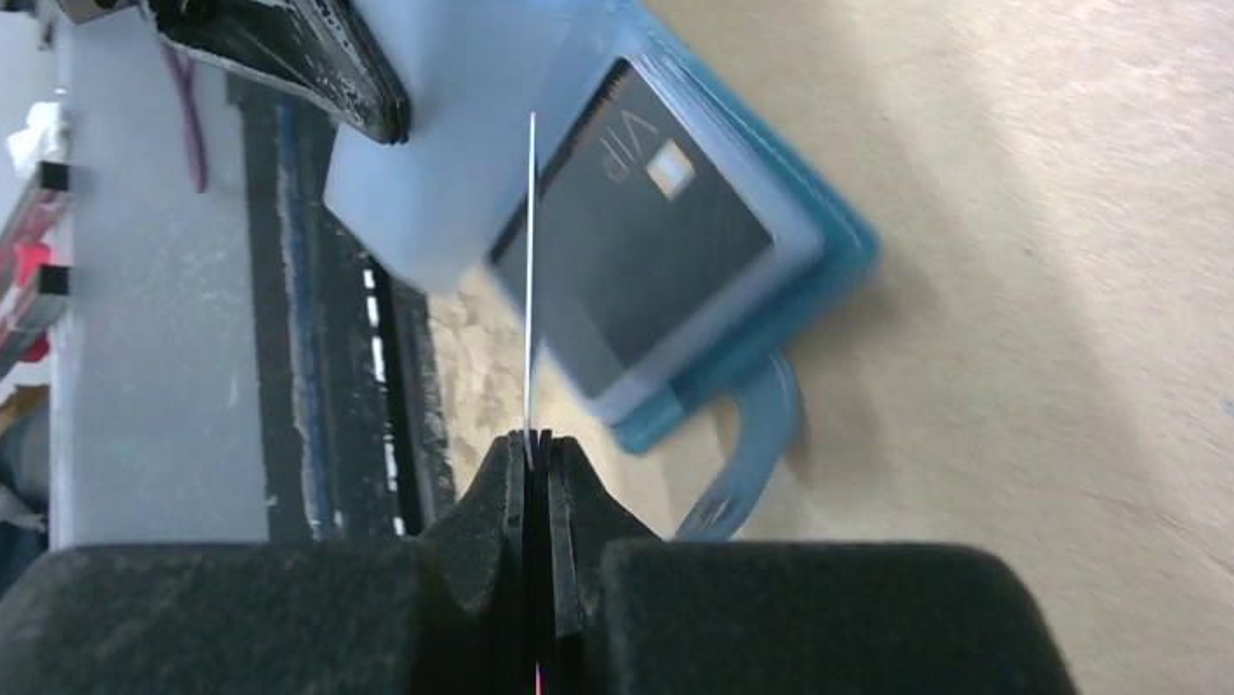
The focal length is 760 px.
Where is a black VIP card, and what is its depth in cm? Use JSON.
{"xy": [651, 234], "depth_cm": 18.0}
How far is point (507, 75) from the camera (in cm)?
17.1
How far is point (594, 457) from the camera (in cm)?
23.6
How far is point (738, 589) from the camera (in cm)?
3.2
